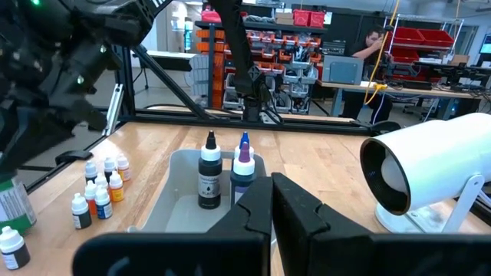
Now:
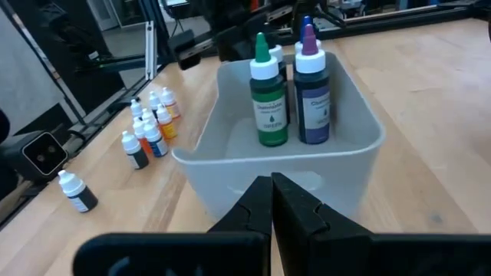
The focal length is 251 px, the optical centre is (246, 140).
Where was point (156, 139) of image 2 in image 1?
[105, 203]
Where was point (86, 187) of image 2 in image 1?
[24, 244]
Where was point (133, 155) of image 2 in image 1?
[79, 215]
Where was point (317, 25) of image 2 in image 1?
[263, 118]
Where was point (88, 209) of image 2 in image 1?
[18, 267]
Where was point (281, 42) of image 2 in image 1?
[230, 125]
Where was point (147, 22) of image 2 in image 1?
[117, 84]
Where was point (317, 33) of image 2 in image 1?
[261, 123]
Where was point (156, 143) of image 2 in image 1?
[103, 207]
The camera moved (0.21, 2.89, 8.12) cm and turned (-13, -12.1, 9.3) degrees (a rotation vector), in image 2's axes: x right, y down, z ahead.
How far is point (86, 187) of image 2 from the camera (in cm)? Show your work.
Match in image 1: (24, 244)
Lens distortion: small
Without the rotation = (24, 244) rotated by (13, 12.1, -9.3) degrees = (126, 197)
Disparity in x = 126 - 86 = 40 px
Pixels from centre = 126 - 246 = -120 px
Depth = (focal length * move right - pixels from centre * move ahead) / disparity = (251 * 0.21 - (-120) * 8.12) / 40 = (52.71 - (-974.4)) / 40 = 1027.11 / 40 = 25.7 cm
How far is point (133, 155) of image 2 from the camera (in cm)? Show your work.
Match in image 1: (79, 215)
Lens distortion: small
Without the rotation = (79, 215) rotated by (13, 12.1, -9.3) degrees = (160, 170)
Disparity in x = 160 - 133 = 27 px
Pixels from centre = 160 - 246 = -86 px
Depth = (focal length * move right - pixels from centre * move ahead) / disparity = (251 * 0.21 - (-86) * 8.12) / 27 = (52.71 - (-698.32)) / 27 = 751.03 / 27 = 27.8 cm
